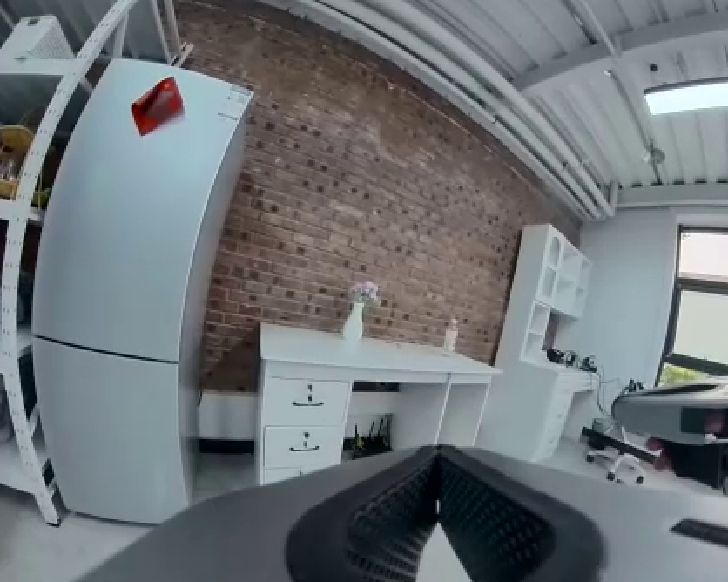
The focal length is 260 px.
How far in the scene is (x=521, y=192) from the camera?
1.997 metres

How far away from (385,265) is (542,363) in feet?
4.736

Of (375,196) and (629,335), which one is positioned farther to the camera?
(629,335)

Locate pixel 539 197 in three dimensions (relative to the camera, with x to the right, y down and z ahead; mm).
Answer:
(1612, -953, 2099)

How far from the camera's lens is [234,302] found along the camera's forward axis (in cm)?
132.1

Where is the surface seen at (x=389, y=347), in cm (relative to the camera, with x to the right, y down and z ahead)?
(12.9, 30.4, 139.4)

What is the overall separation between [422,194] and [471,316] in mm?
964

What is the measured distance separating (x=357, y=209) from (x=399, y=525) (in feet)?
5.063

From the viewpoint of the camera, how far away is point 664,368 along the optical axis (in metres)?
1.483

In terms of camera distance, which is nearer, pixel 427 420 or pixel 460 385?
pixel 427 420

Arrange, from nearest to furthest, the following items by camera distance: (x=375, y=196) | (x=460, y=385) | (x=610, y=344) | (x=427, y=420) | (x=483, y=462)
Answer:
(x=483, y=462) < (x=427, y=420) < (x=460, y=385) < (x=375, y=196) < (x=610, y=344)

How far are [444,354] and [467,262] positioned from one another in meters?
0.750

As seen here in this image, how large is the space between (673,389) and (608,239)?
322.4cm

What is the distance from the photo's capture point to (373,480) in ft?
0.250

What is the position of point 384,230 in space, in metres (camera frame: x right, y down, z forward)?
(0.112, -0.361, 1.579)

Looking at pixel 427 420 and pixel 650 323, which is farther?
pixel 650 323

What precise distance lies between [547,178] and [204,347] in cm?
297.5

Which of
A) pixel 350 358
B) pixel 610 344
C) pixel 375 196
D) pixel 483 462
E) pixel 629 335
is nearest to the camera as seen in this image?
pixel 483 462

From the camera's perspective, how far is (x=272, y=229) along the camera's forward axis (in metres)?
1.366

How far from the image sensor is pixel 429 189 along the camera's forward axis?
1.665 meters

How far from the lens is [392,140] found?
5.089 ft

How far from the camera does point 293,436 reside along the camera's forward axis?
0.912 metres

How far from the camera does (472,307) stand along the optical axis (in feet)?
6.153
